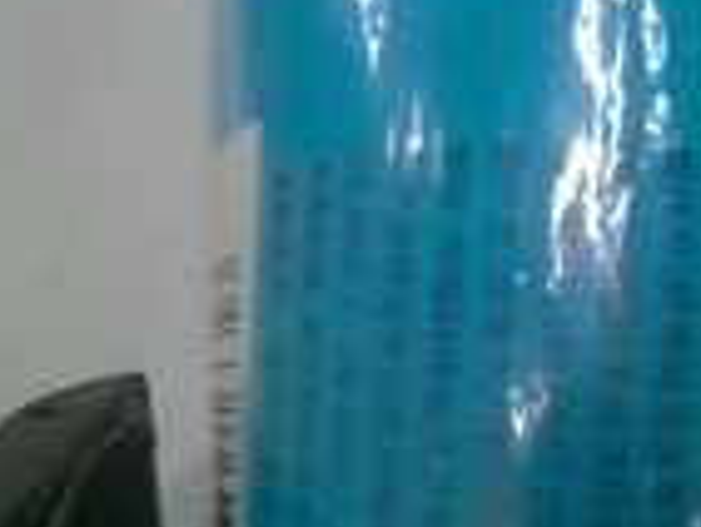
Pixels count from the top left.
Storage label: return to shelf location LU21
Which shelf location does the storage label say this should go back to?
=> It should go back to shelf location LU21.
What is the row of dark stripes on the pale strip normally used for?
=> Scanning to identify a product
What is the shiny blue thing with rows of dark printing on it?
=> It looks like a product in glossy blue packaging, though it's too blurry to tell what's inside.
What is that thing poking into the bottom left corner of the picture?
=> It looks like the dark tip of the gripper's finger.
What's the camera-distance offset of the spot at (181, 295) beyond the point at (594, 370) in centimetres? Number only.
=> 5.7
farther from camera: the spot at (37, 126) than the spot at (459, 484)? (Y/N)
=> Y
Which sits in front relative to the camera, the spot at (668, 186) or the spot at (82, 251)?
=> spot at (668, 186)
